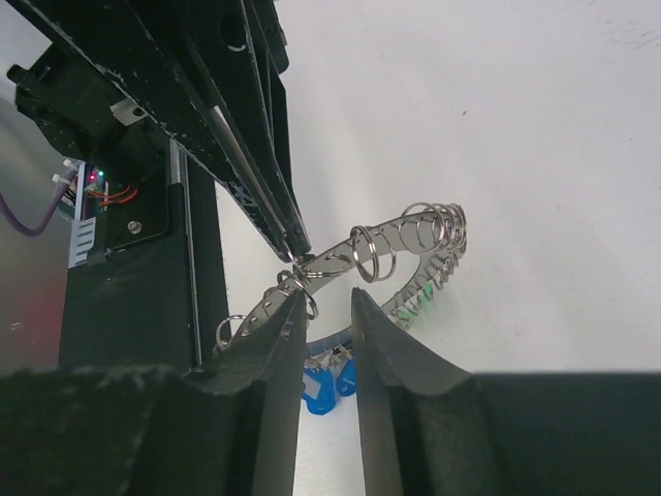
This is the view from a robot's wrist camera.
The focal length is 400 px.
Input: What's farther from the viewpoint: point x=525, y=262 or point x=641, y=75?
a. point x=525, y=262
b. point x=641, y=75
Output: b
Input: I'd like the distance from the camera to point x=369, y=45.
a. 47.7 cm
b. 25.2 cm
Output: a
Input: hey which is further back, point x=320, y=20 or point x=327, y=252
a. point x=320, y=20
b. point x=327, y=252
Output: a
Input: Of point x=389, y=426 and point x=171, y=102, which lies nearer to the camera?
a. point x=389, y=426
b. point x=171, y=102
Output: a
Input: Work out how far point x=369, y=45 is from point x=389, y=426.
a. 10.5 cm
b. 49.5 cm
c. 22.8 cm
d. 107.5 cm
Output: b
